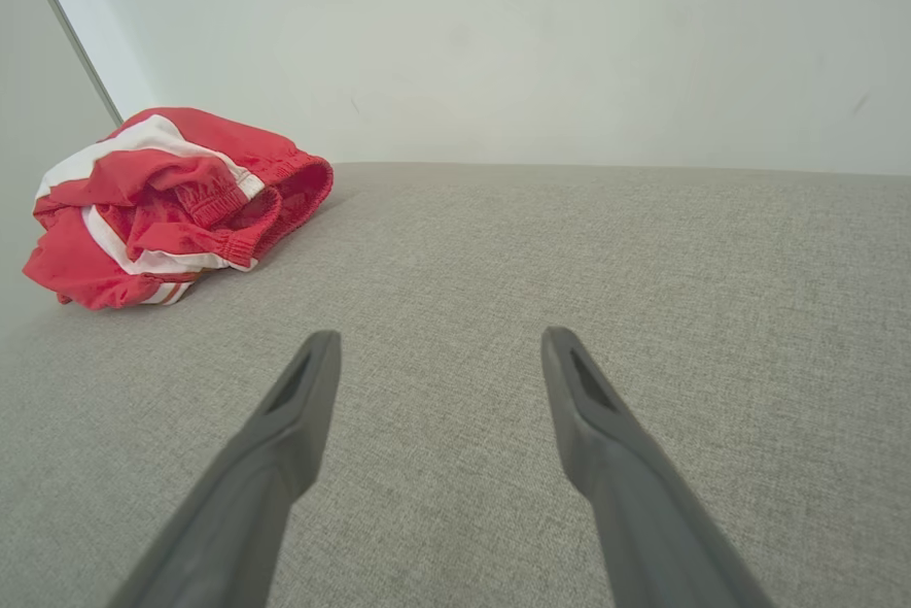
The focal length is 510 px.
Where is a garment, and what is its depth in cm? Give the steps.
Pixel: (170, 204)
Endpoints: (44, 287), (281, 135)
Apparent size = √((281 − 44)² + (287 − 135)²) = 282 px
Physical size ≈ 20.7 cm
Distance from the camera = focal length × physical size / apparent size = 510 × 20.7 / 282 = 37.4 cm
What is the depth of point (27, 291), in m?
0.87
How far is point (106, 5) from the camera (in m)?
0.93
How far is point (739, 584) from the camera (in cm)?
6.0
